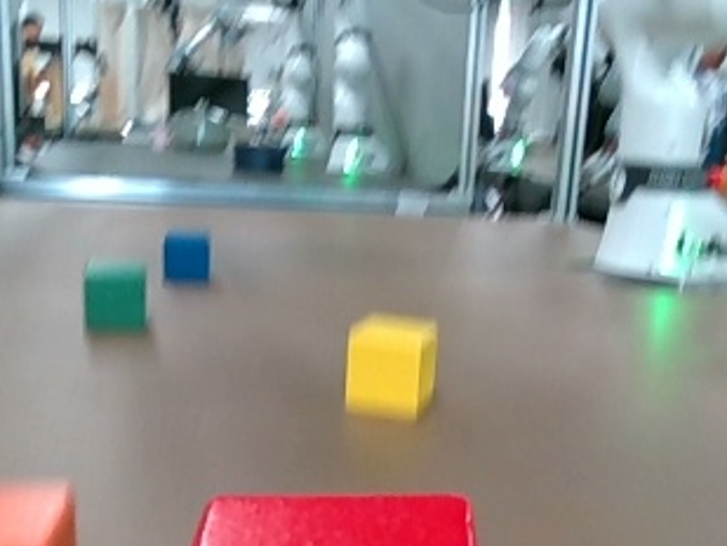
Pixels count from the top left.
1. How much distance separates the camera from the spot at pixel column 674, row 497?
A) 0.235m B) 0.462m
B
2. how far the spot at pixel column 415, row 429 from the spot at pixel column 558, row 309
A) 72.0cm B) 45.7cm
B
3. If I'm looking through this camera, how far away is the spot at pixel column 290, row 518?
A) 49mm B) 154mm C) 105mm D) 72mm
B
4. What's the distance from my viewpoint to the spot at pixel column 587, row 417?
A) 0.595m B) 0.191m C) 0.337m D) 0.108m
A
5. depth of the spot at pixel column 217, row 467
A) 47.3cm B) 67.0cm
A
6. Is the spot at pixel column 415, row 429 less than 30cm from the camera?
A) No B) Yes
A
